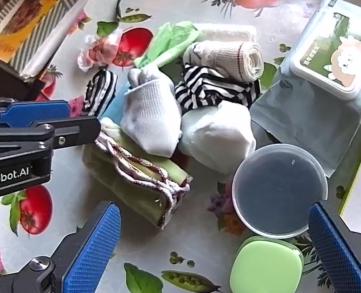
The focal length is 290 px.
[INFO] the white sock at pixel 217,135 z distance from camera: 9.1 inches
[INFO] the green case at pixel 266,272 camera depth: 7.0 inches
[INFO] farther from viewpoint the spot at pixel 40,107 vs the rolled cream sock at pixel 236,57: The rolled cream sock at pixel 236,57
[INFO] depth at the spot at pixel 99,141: 10.5 inches
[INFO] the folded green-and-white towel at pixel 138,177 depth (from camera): 9.8 inches
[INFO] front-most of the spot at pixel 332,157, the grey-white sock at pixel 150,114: The spot at pixel 332,157
